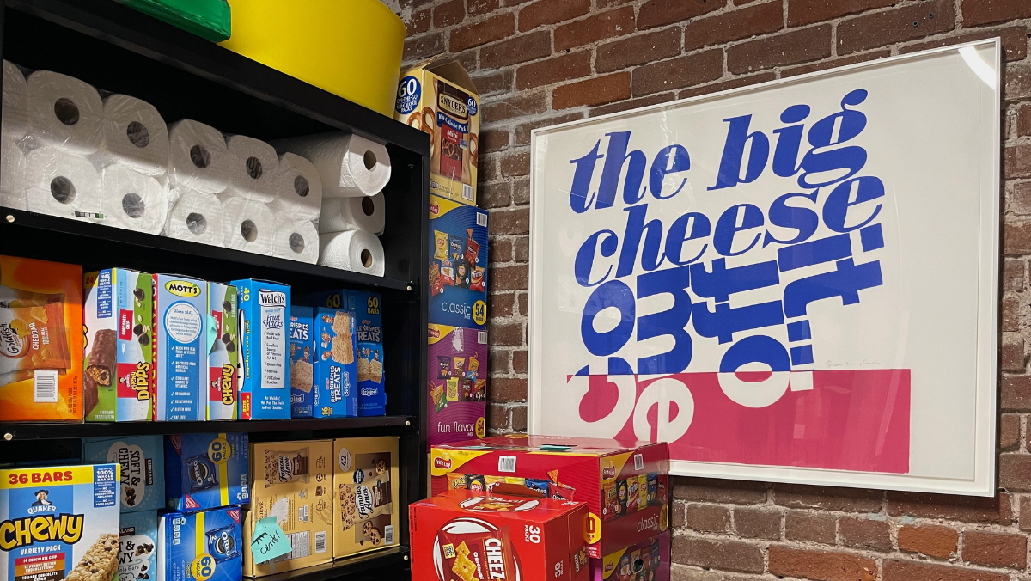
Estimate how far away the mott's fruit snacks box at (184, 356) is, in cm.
153.5
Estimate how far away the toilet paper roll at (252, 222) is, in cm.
176.7
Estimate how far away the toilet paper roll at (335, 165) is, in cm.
192.5
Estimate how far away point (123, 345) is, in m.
1.443
